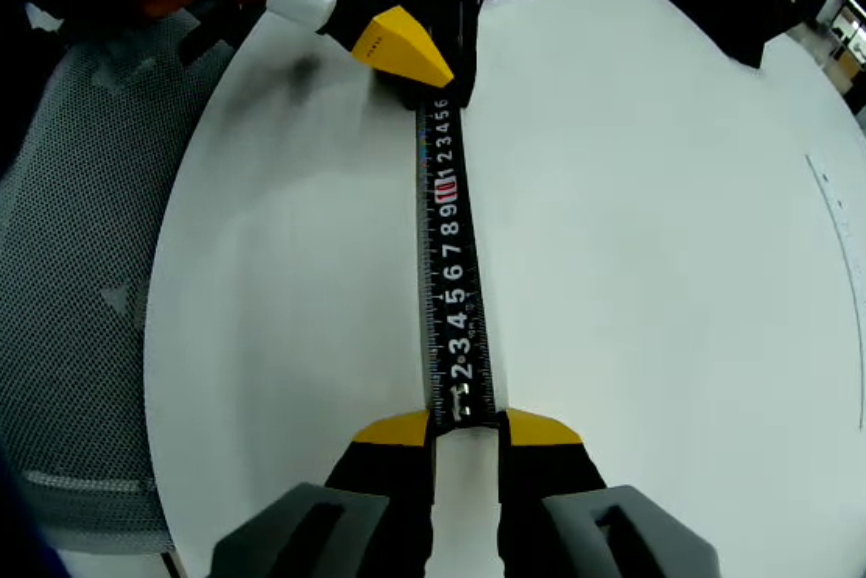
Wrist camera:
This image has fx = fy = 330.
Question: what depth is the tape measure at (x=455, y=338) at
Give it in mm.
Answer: 118 mm

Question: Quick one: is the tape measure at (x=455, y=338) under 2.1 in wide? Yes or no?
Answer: yes

